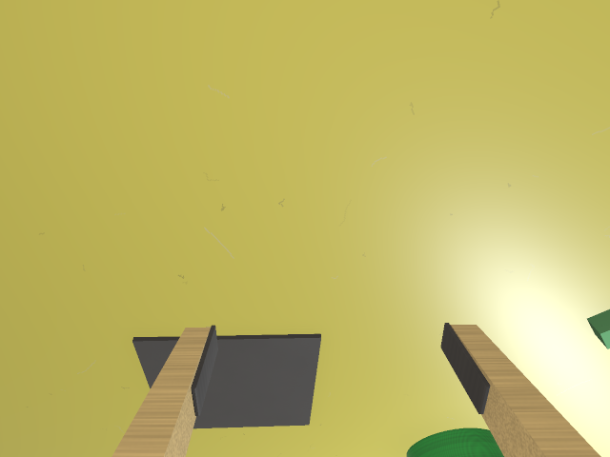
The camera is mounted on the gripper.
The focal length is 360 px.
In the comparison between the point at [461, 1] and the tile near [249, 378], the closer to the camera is the point at [461, 1].
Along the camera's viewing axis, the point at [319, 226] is 16 cm out.
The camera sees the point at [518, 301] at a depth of 20 cm.
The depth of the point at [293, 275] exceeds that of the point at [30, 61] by 7 cm.
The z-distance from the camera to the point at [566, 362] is 25 cm.
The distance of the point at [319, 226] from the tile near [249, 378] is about 12 cm.
